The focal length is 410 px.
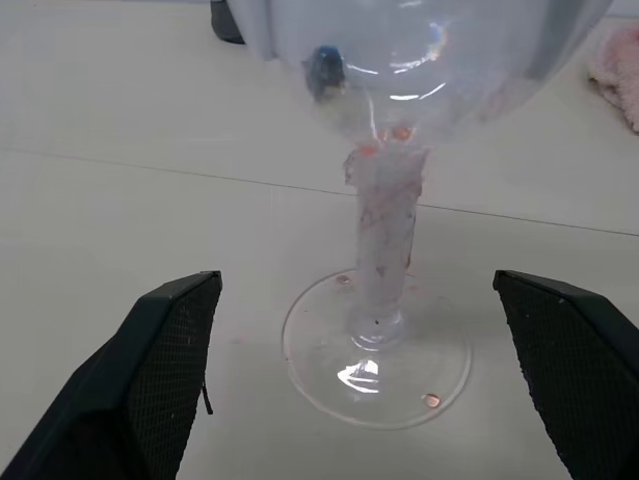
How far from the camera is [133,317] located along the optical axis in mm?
70

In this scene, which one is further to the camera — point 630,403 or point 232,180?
point 232,180

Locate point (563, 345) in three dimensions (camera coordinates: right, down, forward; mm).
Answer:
(45, 19, 75)

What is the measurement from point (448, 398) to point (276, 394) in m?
0.066

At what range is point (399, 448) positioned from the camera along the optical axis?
144 millimetres

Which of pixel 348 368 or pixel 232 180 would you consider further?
pixel 232 180

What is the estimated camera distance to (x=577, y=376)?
7.2cm

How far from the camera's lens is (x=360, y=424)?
0.152m

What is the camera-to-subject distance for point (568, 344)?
7.4 centimetres

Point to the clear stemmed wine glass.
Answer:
(389, 223)

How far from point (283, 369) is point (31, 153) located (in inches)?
10.60

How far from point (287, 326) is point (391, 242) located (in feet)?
0.267

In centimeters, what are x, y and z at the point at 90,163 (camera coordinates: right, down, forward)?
(-16.5, -5.5, 29.4)

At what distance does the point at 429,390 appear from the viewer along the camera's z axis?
0.524ft

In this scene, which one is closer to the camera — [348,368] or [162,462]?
[162,462]

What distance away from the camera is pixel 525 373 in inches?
3.52

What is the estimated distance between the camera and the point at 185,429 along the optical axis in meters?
0.074
